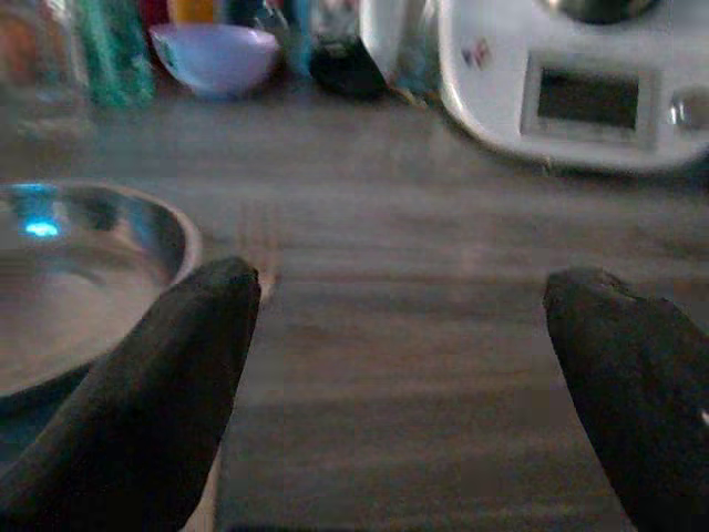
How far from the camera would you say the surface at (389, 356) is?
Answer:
roughly 7.6in
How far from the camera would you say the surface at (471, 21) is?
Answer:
roughly 16.4in
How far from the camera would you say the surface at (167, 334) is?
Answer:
roughly 2.7in
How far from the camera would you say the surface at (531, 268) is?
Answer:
roughly 10.4in
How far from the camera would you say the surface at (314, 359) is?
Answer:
roughly 7.4in
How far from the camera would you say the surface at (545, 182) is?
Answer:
roughly 15.1in
